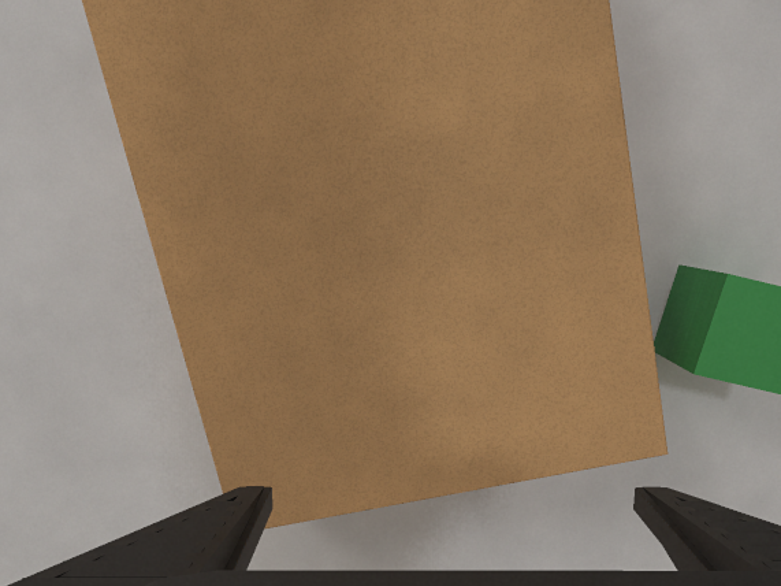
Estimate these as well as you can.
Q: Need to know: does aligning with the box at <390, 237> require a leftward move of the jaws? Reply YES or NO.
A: YES
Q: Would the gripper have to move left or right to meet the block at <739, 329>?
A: right
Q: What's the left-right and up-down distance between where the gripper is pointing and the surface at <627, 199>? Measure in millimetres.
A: 71 mm right / 54 mm up
